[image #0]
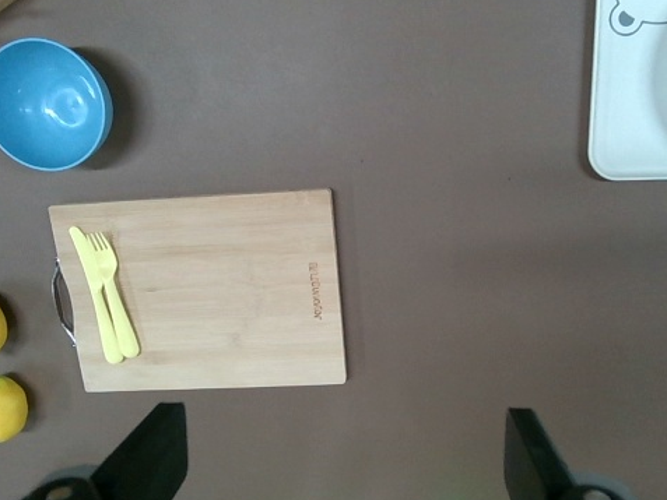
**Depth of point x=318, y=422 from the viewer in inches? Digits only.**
27.6

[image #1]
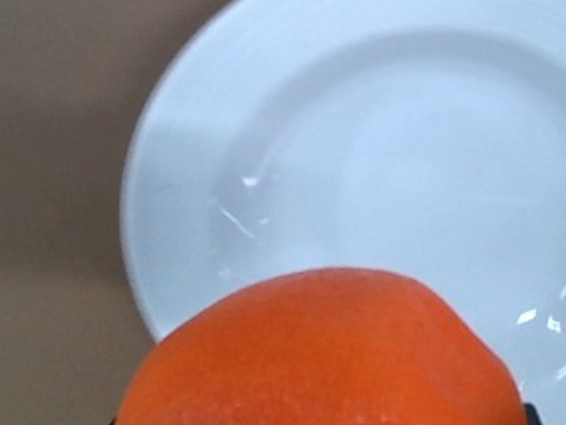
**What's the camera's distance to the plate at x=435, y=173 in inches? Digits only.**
11.2

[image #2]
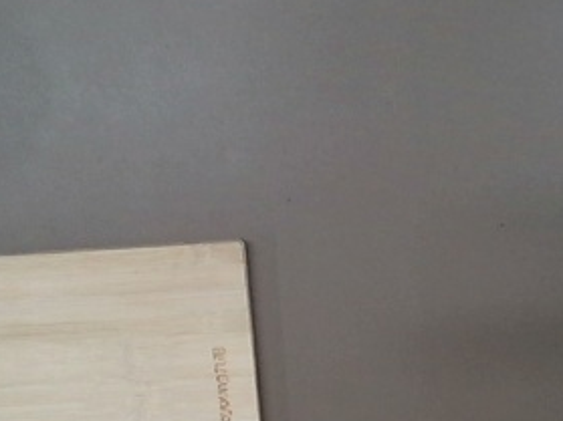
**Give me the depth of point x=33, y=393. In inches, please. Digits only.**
25.3

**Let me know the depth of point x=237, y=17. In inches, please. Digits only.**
24.0

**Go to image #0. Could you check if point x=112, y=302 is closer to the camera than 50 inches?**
Yes.

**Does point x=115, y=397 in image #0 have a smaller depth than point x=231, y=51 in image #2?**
No.

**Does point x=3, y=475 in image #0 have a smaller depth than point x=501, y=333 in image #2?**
No.

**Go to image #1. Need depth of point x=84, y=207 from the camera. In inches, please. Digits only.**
12.6

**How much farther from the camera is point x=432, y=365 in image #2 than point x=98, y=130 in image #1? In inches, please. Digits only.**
12.6

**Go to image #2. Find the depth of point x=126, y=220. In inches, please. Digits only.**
24.9

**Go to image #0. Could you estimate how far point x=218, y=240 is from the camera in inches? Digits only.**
25.3

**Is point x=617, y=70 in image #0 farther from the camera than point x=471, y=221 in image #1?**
Yes.

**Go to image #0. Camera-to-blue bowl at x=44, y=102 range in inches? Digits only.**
24.6

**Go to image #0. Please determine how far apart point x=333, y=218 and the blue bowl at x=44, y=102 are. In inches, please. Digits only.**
13.7

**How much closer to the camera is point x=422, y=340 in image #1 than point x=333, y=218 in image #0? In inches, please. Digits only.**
19.6

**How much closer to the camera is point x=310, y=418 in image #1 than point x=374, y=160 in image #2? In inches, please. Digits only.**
19.5

